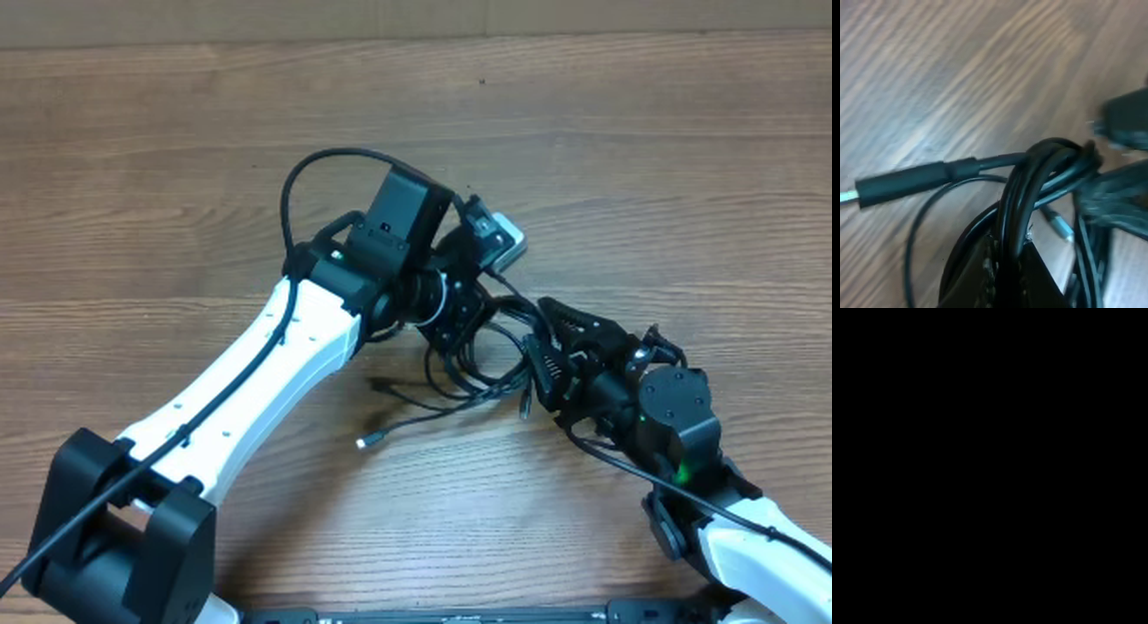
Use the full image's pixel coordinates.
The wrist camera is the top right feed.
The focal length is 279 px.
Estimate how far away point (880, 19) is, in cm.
23.1
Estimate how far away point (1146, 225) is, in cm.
12.2
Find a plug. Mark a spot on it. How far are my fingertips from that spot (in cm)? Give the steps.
Where the fingertips would meet: pixel (1009, 252), depth ≈ 9.5 cm
Plug: pixel (842, 198), depth ≈ 20.0 cm
Ahead = object depth − fingertip depth = 20.0 − 9.5 = 10.5 cm
Right of the fingertips ≈ -12.2 cm
Down from the fingertips ≈ -0.1 cm
Distance = √(ahead² + right² + down²) = √(10.5² + (-12.2)² + (-0.1)²) = 16.1 cm
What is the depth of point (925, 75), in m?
0.233
